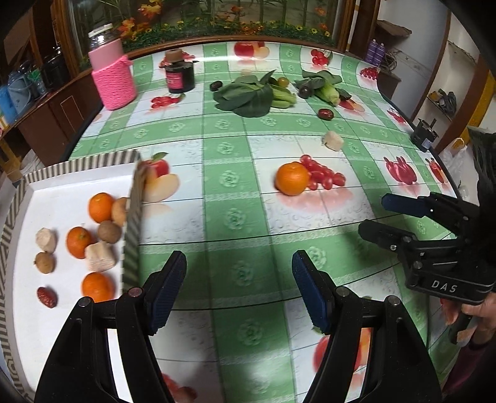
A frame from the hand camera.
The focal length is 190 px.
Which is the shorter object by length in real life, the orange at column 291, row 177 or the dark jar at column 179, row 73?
the orange

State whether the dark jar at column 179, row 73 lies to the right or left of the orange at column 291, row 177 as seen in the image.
left

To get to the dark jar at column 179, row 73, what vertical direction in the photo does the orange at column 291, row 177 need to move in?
up

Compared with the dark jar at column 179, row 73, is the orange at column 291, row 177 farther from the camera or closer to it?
closer

